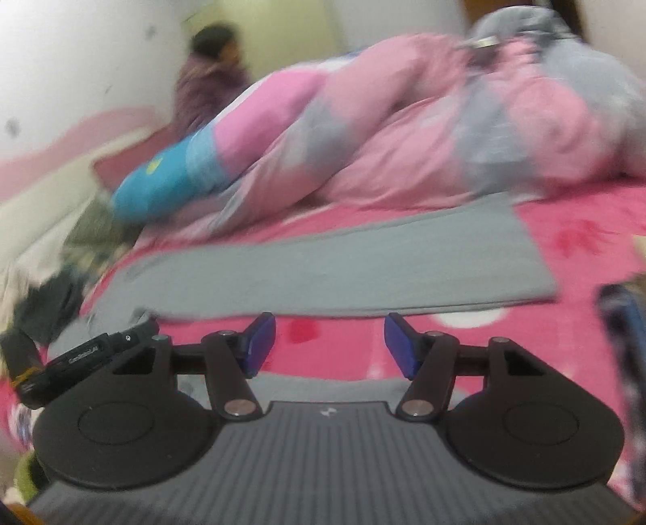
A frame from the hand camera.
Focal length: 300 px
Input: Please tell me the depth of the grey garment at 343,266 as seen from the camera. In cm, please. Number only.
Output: 47.2
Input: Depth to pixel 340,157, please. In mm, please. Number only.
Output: 651
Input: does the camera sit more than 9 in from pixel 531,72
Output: Yep
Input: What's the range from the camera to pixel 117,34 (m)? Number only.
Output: 1.132
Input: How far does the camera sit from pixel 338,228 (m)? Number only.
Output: 0.559
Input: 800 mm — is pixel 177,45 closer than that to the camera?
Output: Nope
